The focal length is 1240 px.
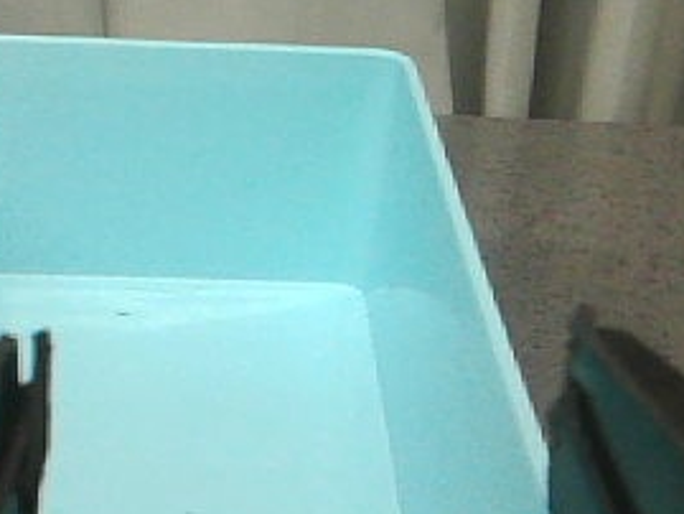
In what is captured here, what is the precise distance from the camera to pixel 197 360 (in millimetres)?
463

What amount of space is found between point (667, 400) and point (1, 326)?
0.403 meters

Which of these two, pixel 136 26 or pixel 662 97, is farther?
pixel 662 97

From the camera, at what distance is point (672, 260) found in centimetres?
56.2

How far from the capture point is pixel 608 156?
0.657 m

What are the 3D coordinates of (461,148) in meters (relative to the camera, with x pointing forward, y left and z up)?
(0.655, -0.063, 0.057)

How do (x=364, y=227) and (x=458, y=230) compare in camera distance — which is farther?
(x=364, y=227)

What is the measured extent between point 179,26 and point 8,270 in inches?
8.68

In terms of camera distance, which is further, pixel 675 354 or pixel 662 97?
pixel 662 97

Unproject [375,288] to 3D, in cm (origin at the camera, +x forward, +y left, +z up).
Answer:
(48.3, -1.3, -1.2)

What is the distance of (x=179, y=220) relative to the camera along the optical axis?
49.7 cm

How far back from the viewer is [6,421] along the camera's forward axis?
0.352 ft

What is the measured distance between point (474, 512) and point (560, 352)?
0.194 metres

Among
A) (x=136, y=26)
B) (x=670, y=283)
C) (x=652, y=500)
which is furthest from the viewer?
(x=136, y=26)

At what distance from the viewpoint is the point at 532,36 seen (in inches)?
27.17

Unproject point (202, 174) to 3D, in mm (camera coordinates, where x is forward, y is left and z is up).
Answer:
(488, 55, 32)

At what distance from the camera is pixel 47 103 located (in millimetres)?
470

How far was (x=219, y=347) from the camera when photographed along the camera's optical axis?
1.545 feet

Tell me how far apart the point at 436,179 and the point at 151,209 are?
154 millimetres

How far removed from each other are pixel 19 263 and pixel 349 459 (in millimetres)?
167

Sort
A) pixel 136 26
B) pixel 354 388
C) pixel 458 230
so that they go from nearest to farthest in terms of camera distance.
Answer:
pixel 458 230
pixel 354 388
pixel 136 26

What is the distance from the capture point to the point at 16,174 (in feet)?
1.584

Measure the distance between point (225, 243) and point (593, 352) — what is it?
15.76 inches
